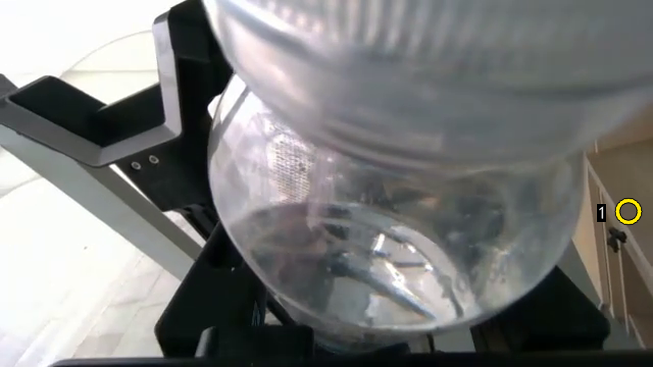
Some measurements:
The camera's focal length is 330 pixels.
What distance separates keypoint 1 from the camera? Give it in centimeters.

57.2

